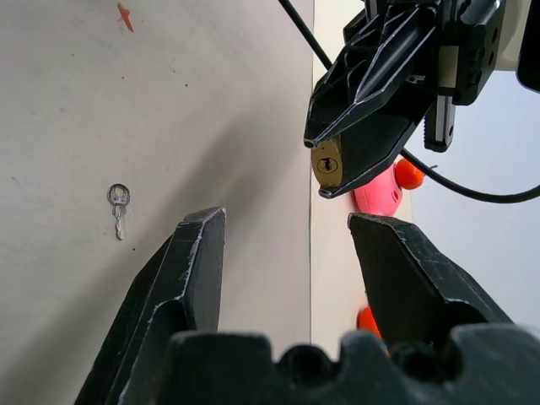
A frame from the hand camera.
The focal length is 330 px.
<question>How much distance separates the camera from the point at <190, 237>? Tell me briefly.</question>
<answer>The point at <190, 237> sits about 7.6 centimetres away.</answer>
<question>Locate a small silver key with one point.</question>
<answer><119, 212></answer>
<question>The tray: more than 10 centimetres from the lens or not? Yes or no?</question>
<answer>This photo doesn't show any tray.</answer>
<question>I need to know which is nearer the camera, the point at <338, 74> or the point at <181, 151>. Tell me briefly.</question>
<answer>Should be the point at <338, 74>.</answer>
